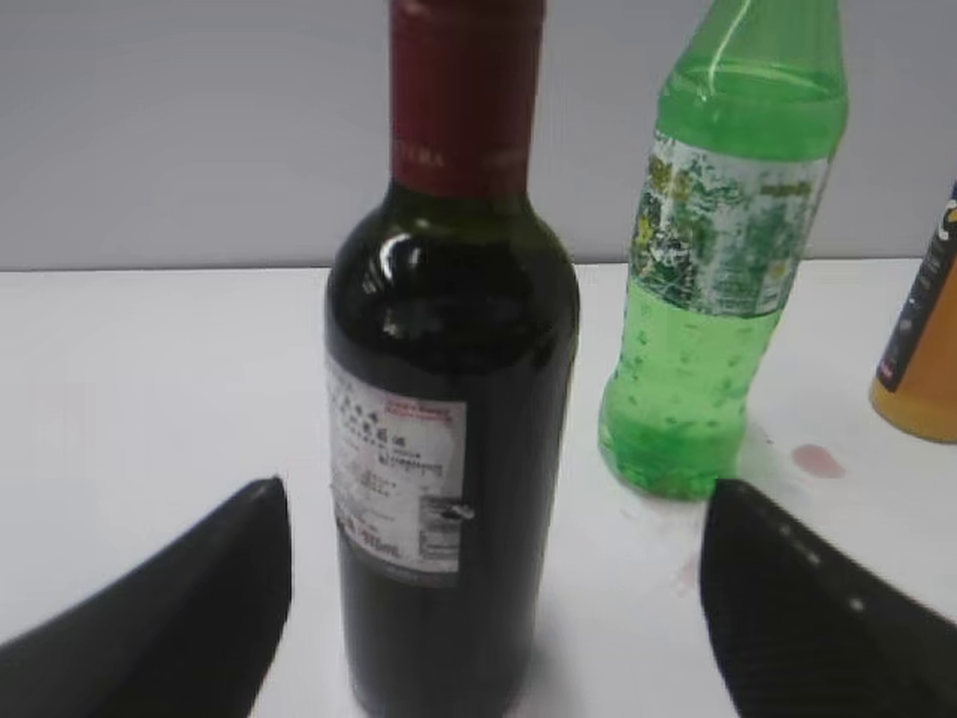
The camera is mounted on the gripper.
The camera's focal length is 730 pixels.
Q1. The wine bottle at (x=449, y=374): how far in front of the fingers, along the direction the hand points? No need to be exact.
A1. about 0.03 m

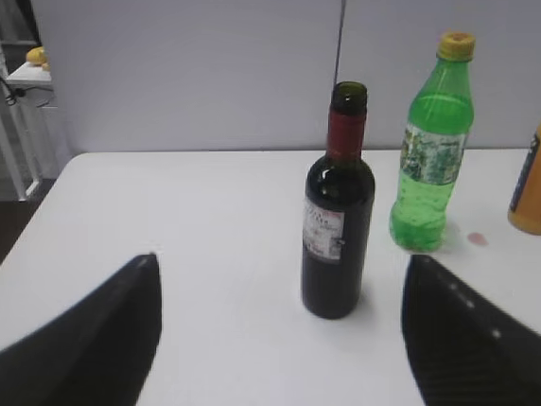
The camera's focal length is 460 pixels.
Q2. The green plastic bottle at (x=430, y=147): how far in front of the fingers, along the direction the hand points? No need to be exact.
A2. about 0.33 m

